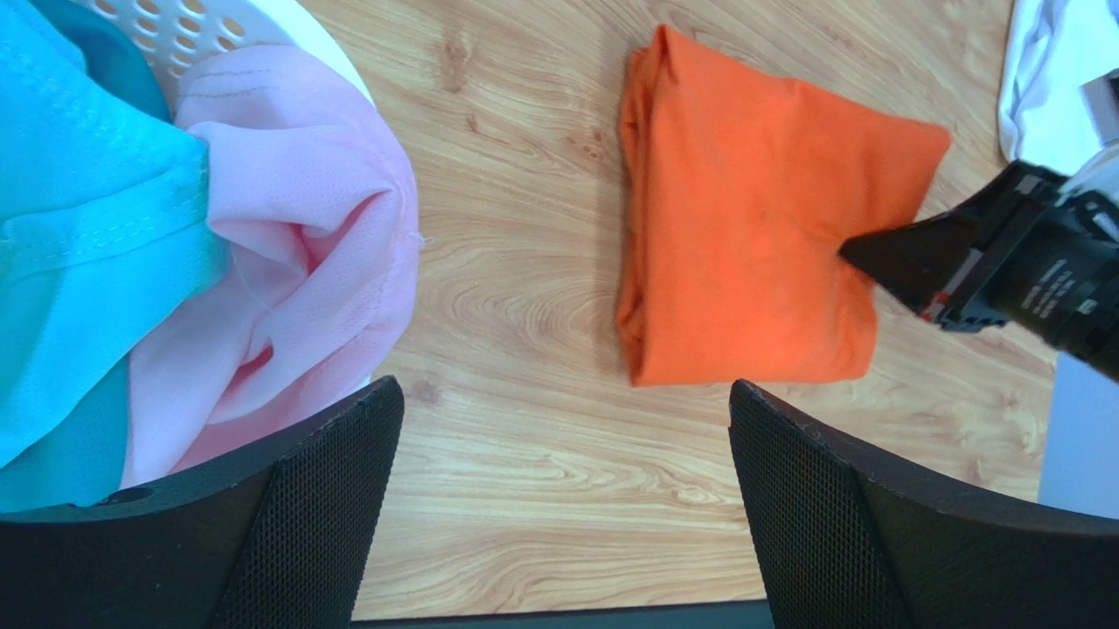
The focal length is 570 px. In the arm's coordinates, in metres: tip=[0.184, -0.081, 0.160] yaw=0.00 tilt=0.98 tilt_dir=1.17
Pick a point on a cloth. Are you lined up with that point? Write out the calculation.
Cloth: pixel (774, 171)
Spot straight below the gripper: (409, 353)
Gap right in the picture ~ 0.233 m
Gap up in the picture ~ 0.116 m
Picture right, in the arm's axes = (cos(yaw), sin(yaw)) = (cos(0.00), sin(0.00)) = (1.000, 0.000)
Picture up, in the arm's axes = (-sin(yaw), cos(yaw)) = (0.000, 1.000)
Move = gap right * picture right + gap up * picture up = 0.233 * (1.000, 0.000) + 0.116 * (0.000, 1.000) = (0.233, 0.116) m
Goal = tip + move = (0.184, -0.081) + (0.233, 0.116) = (0.417, 0.035) m
Length of the move = sqrt(0.233**2 + 0.116**2) = 0.260 m
Lined up (within 0.02 m)? 0.260 >= 0.02, so no
